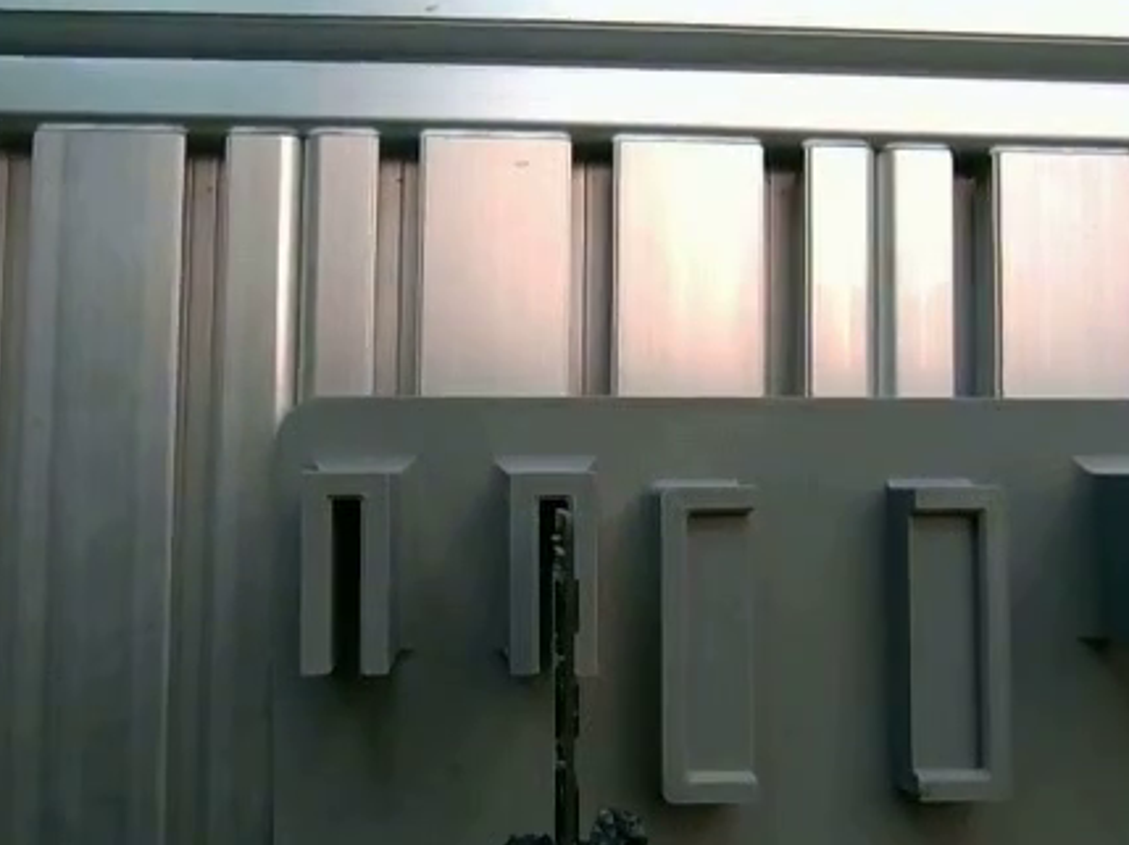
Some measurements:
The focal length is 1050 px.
Determine the distance from the grey holder plate at 869,733 to the grey holder block at 951,701. Roughly is fine.
17 millimeters
What's the overall length of the grey holder block at 951,701? Roughly is fine.
59 millimeters
The grey holder plate at 869,733 — depth? Roughly is fine.
204 millimeters
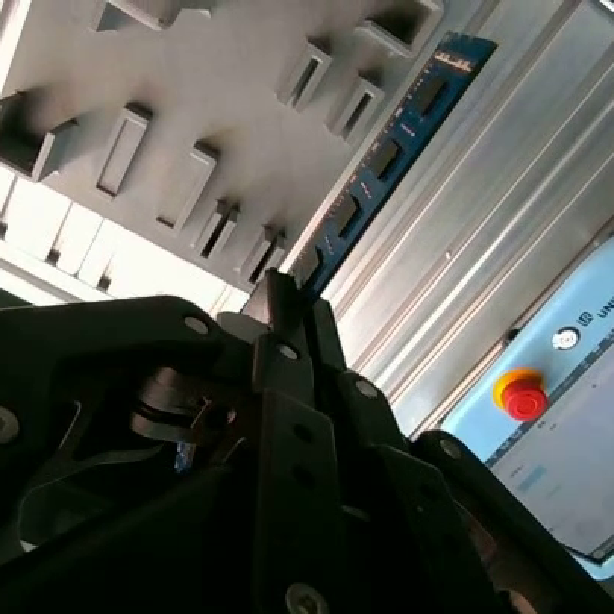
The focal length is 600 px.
The red button at 525,397 — depth? Roughly is fine.
411 millimeters
